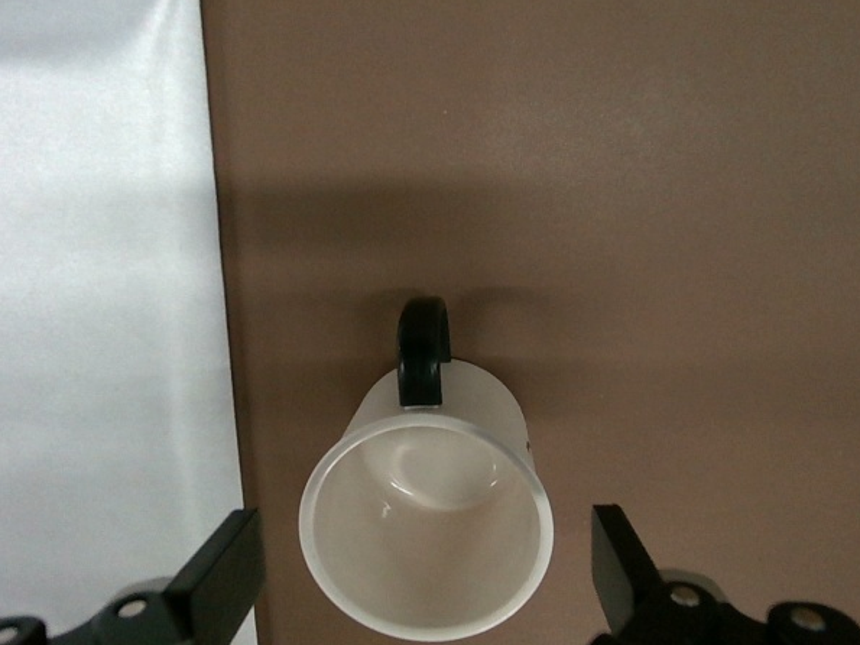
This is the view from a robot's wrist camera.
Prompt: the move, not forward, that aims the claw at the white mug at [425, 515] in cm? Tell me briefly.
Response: You'd go 0.9 centimetres to the left and 6.0 centimetres down.

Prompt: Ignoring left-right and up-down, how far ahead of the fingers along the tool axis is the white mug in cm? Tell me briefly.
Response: Roughly 12.0 centimetres ahead of the tips.

